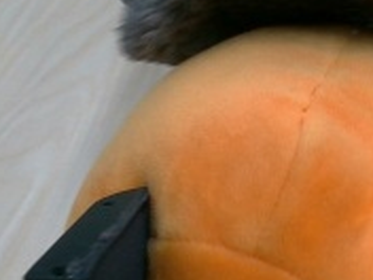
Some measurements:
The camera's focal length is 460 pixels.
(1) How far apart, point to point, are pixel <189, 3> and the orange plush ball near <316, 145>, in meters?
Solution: ~0.059 meters
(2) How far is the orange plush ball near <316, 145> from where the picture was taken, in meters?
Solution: Roughly 0.080 meters.
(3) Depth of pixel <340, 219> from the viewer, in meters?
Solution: About 0.076 meters.
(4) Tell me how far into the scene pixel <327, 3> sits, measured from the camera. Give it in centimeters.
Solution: 10.5 centimeters or so.
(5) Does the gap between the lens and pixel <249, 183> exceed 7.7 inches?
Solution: No
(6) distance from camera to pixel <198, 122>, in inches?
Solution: Looks like 3.5 inches.
